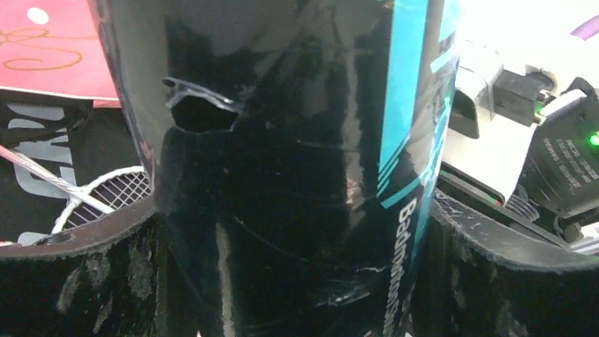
Since the pink cover @ column 21, row 33 won't move, the dark tube @ column 277, row 14 must go to the left in the image to meet it.
Judged by distance to the camera, the dark tube @ column 277, row 14 versus the pink cover @ column 21, row 33 is closer.
